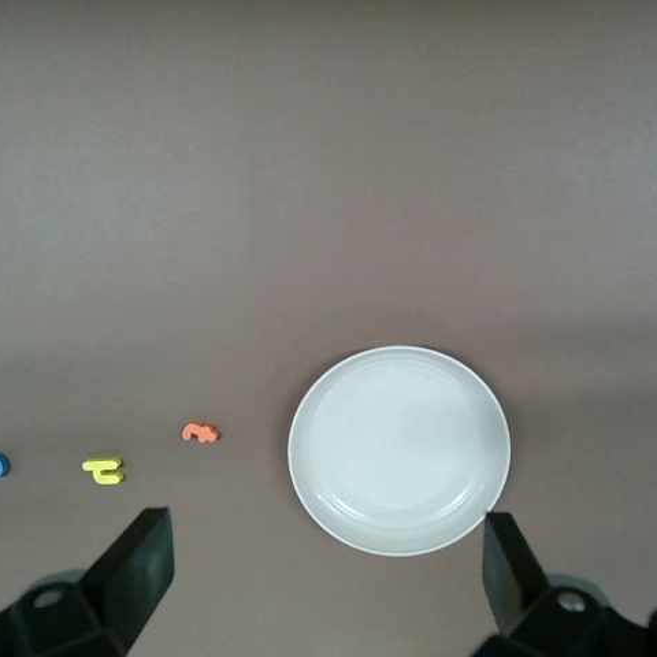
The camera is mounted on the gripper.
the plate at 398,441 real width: 19.8 centimetres
